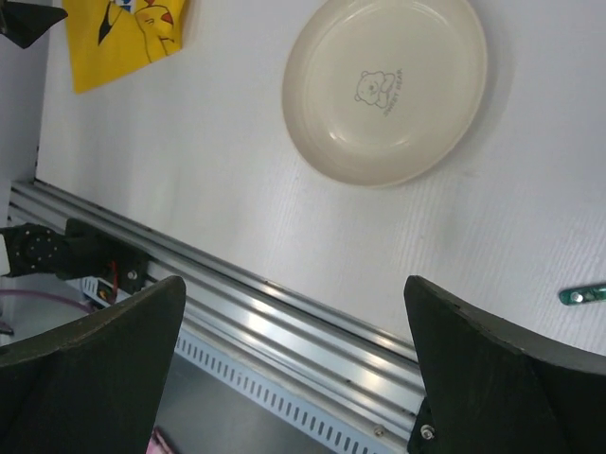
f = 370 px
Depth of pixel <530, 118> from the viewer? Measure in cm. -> 30.9 cm
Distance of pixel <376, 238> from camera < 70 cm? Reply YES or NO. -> YES
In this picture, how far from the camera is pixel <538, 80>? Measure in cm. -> 30.5 cm
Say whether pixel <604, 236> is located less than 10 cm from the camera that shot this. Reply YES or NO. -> NO
